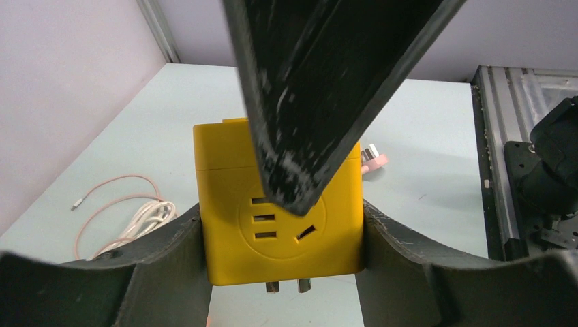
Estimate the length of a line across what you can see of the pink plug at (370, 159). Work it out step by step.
True size ≈ 3.4 cm
Opposite edges: (365, 149), (376, 168)
Size in pixels = √((376 − 365)² + (168 − 149)²) = 22 px
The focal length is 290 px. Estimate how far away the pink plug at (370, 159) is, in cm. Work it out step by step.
Distance from the camera = focal length × true size / size in pixels = 290 × 3.4 / 22 = 44.8 cm
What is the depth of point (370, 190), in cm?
43.9
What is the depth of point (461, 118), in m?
0.51
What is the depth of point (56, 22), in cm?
50.5
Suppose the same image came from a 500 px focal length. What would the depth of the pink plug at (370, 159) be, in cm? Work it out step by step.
Distance from the camera = focal length × true size / size in pixels = 500 × 3.4 / 22 = 77.3 cm
